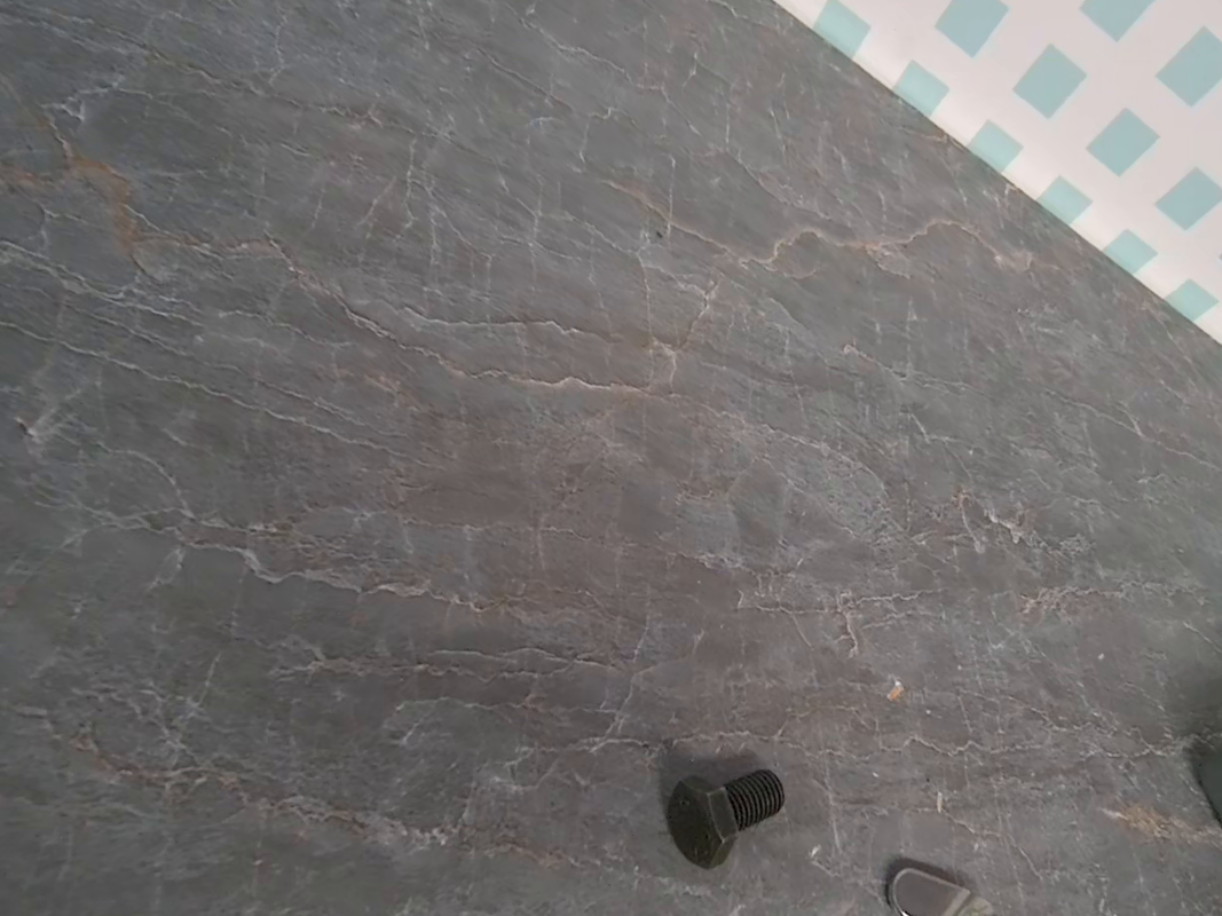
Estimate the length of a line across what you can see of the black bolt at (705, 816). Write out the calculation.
Actual size ≈ 3.1 cm
Edges: (677, 843), (758, 770)
Apparent size = √((758 - 677)² + (843 - 770)²) = 109 px
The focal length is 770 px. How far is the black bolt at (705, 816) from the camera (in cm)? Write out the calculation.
Distance = focal length × actual size / apparent size = 770 × 3.1 / 109 = 21.9 cm
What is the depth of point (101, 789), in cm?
17.6
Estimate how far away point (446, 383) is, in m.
0.25
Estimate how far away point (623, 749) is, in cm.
23.4
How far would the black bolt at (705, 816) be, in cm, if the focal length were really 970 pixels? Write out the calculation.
Distance = focal length × actual size / apparent size = 970 × 3.1 / 109 = 27.6 cm
